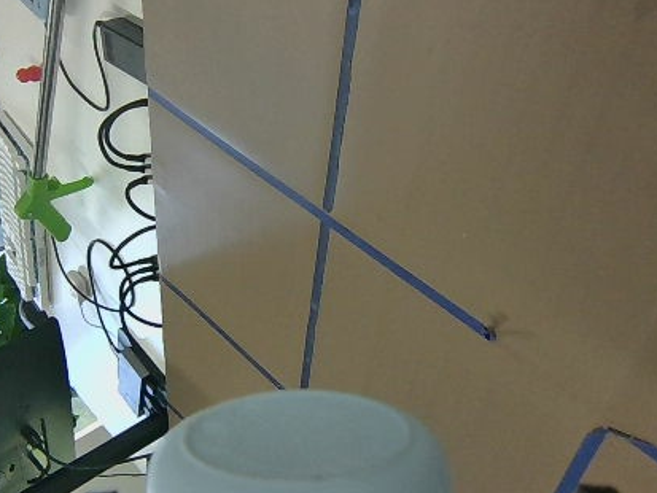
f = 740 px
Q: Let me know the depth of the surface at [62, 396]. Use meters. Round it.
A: 1.08 meters.
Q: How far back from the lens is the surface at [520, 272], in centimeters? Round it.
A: 45 centimeters.
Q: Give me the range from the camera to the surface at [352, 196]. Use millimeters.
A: 535 millimeters.
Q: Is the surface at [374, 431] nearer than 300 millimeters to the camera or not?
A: Yes.
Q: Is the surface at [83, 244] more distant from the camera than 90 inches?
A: No.
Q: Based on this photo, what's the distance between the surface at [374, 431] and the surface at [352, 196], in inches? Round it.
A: 16 inches.
